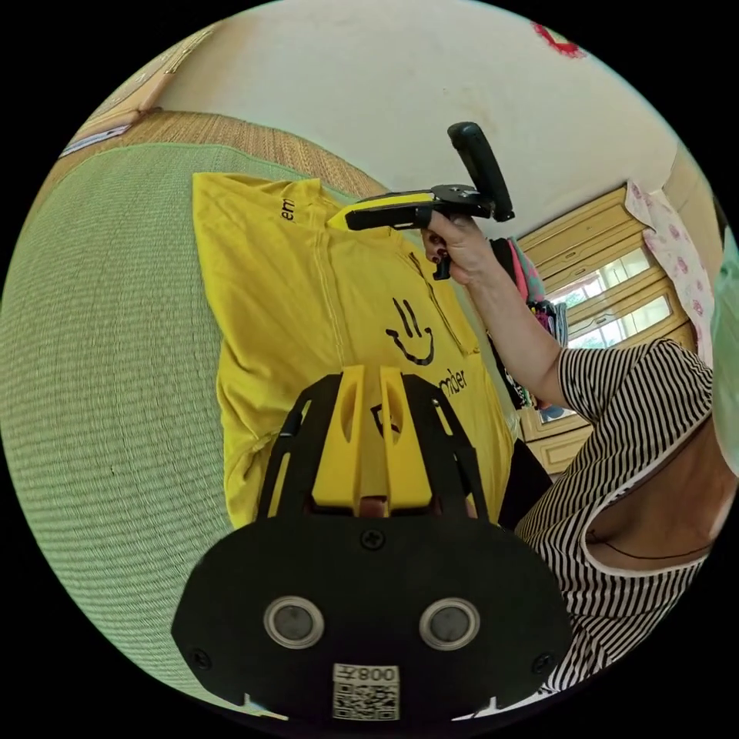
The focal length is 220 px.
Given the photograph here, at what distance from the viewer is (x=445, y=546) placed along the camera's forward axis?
0.044 meters

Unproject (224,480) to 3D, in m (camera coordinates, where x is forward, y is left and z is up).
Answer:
(0.119, 0.102, -0.073)

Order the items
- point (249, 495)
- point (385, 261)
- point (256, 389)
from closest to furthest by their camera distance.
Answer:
point (249, 495) < point (256, 389) < point (385, 261)

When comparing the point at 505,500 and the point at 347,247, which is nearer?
the point at 347,247

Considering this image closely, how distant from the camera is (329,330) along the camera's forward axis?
0.768ft

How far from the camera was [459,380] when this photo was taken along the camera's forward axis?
446 millimetres

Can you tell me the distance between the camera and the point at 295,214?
0.245m

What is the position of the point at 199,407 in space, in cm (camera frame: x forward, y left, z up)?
(13.3, 13.2, -2.5)

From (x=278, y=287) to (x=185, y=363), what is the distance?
11.5cm

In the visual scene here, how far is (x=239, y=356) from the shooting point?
0.147 metres

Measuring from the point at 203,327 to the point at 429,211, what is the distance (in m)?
0.242

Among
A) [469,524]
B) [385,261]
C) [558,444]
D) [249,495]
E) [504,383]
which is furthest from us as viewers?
[558,444]

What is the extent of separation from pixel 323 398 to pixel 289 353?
0.349 feet

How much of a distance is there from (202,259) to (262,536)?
0.223 meters

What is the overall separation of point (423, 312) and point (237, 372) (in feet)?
1.232

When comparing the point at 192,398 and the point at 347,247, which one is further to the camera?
the point at 347,247

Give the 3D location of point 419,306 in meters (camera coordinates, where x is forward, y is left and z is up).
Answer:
(0.431, -0.099, 0.141)

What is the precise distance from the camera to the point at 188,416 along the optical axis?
0.125 metres

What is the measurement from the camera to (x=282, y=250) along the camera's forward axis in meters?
0.212

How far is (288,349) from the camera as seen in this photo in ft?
0.614

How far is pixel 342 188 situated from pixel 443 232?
406 mm

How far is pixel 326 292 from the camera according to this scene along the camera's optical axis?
248 mm

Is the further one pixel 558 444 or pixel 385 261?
pixel 558 444
